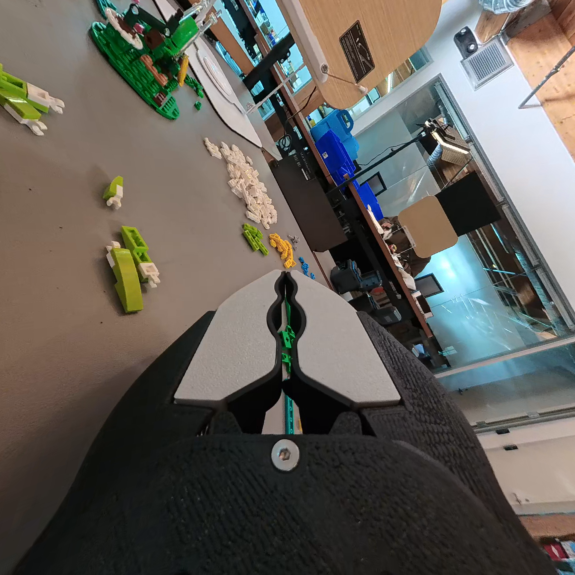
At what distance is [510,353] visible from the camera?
10.538 ft

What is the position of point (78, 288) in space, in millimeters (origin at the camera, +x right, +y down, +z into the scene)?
(-93, 0, 107)

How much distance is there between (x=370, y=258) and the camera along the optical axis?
166.4cm

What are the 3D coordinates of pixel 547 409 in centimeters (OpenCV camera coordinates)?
(350.6, 164.3, 324.9)

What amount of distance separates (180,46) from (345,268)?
0.413 metres

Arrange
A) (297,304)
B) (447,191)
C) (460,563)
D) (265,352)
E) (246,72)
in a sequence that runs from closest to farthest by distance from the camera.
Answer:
(460,563) < (265,352) < (297,304) < (246,72) < (447,191)

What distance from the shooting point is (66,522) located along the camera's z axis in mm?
44

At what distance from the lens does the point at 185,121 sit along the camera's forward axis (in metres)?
0.269

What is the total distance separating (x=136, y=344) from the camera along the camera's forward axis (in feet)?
0.388

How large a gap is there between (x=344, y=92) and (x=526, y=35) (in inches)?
169.69

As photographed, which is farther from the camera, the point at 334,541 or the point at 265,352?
the point at 265,352

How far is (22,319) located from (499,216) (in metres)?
1.700

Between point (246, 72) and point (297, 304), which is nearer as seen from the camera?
point (297, 304)

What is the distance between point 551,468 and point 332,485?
17.296 feet

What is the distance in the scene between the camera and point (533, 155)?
2.874 m

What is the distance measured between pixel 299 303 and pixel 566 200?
4.352 meters

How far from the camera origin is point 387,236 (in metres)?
1.695

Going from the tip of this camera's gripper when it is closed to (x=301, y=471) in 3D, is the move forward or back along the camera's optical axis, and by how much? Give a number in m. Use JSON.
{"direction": "back", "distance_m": 0.097}

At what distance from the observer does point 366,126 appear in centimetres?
349.3

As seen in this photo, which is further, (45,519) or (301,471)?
(45,519)

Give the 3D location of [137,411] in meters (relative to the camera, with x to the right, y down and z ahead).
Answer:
(-0.038, 0.032, 0.062)

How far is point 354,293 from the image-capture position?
1.748 m

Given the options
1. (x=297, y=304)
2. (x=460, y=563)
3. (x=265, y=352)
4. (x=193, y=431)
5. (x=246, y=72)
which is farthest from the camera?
(x=246, y=72)

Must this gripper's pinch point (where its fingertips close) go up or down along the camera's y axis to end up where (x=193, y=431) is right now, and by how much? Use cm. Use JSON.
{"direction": "down", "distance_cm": 4.2}

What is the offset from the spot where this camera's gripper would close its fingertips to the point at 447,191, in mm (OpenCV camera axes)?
(918, -545, 1240)

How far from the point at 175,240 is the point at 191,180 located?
0.277ft

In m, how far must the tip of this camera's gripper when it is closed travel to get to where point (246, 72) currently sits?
0.771
